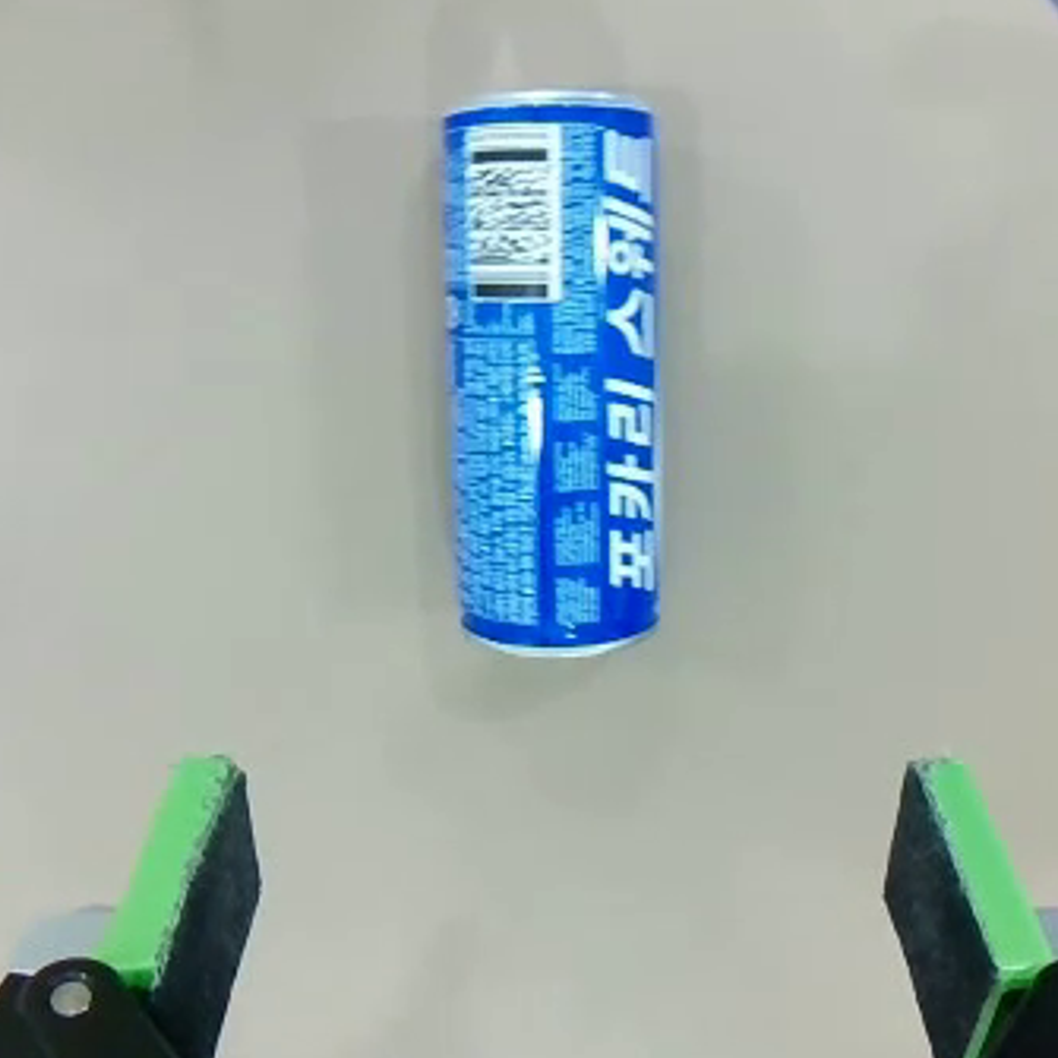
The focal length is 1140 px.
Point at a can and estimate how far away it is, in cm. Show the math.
Pixel: (557, 377)
Edges: (551, 96), (551, 655)
Size in pixels = 655 - 96 = 559 px
Actual size ~ 12.9 cm
Distance = focal length * actual size / size in pixels = 1140 * 12.9 / 559 = 26.3 cm
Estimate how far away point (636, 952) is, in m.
0.35
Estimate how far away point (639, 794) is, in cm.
34.0
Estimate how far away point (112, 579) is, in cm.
30.0
